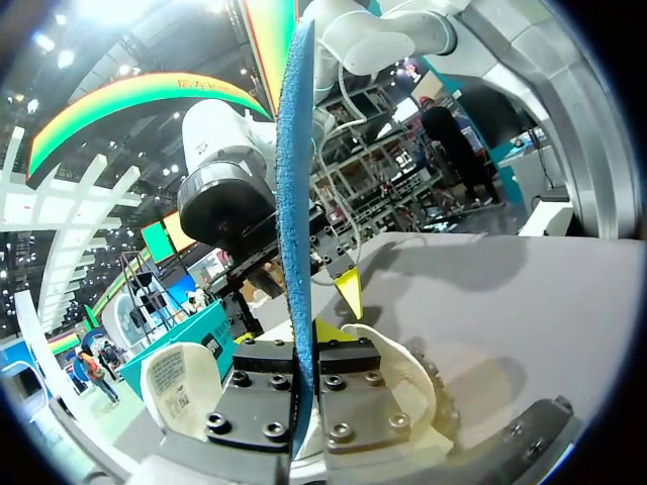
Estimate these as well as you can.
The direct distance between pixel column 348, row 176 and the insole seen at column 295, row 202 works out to 2.45 m.
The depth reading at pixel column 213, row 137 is 0.21 m.
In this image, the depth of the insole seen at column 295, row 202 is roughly 0.06 m.
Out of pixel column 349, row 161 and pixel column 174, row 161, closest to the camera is pixel column 349, row 161.
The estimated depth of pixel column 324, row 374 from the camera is 0.07 m.
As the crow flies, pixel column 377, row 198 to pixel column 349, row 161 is 0.54 m.
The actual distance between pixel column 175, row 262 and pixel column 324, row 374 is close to 8.10 m.
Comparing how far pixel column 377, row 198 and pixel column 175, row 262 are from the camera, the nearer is pixel column 377, row 198.
